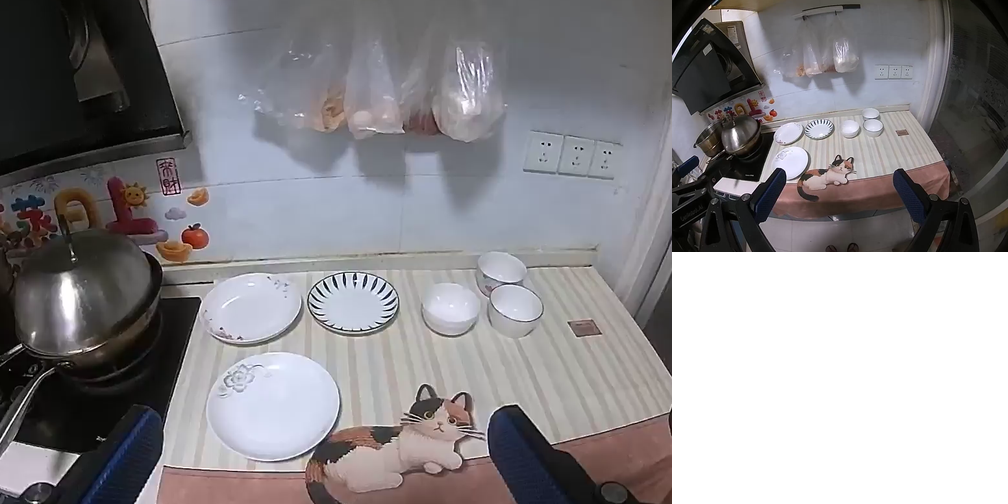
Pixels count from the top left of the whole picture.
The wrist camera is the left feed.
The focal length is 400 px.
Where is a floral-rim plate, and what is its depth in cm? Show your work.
Location: (252, 307)
Edge pixels: (202, 313), (301, 304)
Size in the image = √((301 − 202)² + (313 − 304)²) = 99 px
Actual size ≈ 20.8 cm
Depth = focal length × actual size ÷ size in the image = 400 × 20.8 ÷ 99 = 84.0 cm
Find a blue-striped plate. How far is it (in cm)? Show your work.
Location: (352, 303)
Edge pixels: (306, 304), (398, 304)
Size in the image = 398 − 306 = 92 px
Actual size ≈ 19.0 cm
Depth = focal length × actual size ÷ size in the image = 400 × 19.0 ÷ 92 = 82.6 cm
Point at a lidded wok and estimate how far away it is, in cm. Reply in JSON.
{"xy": [87, 299], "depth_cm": 55.3}
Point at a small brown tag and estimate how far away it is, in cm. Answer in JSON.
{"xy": [585, 328], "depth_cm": 73.4}
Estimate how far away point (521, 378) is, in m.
0.652
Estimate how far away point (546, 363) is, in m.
0.670
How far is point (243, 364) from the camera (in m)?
0.691
